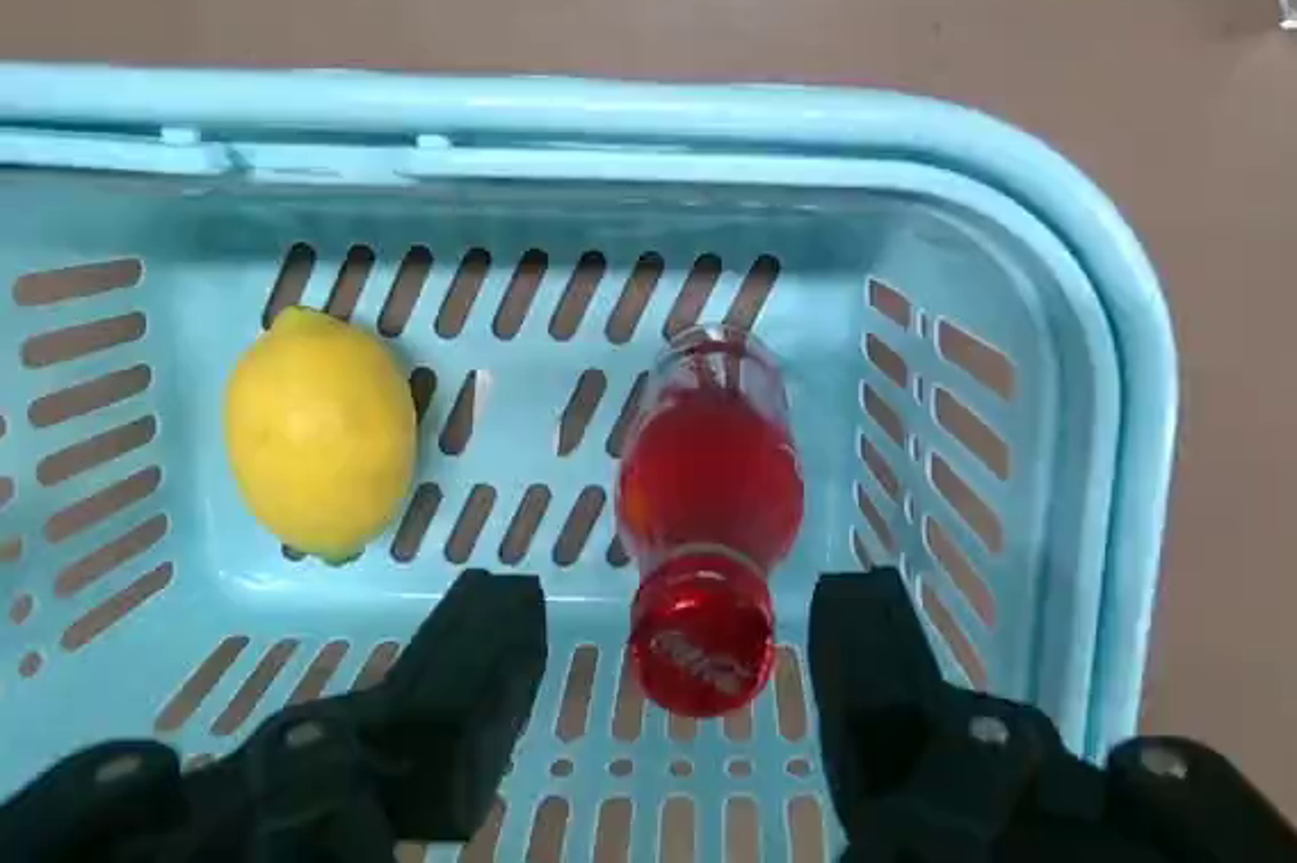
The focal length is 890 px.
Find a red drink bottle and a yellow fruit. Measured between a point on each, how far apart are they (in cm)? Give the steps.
Red drink bottle: pixel (702, 521), depth ~ 20.2 cm
Yellow fruit: pixel (323, 434), depth ~ 28.6 cm
Offset across the image ~ 12.7 cm
Depth offset = 28.6 - 20.2 = 8.4 cm
Total distance = sqrt(offset across the image**2 + depth offset**2) = sqrt(12.7**2 + 8.4**2) = 15.2 cm
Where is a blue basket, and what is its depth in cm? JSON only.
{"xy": [1074, 259], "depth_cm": 16.2}
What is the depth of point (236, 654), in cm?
32.8
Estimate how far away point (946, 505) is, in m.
0.241
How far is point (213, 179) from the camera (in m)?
0.166
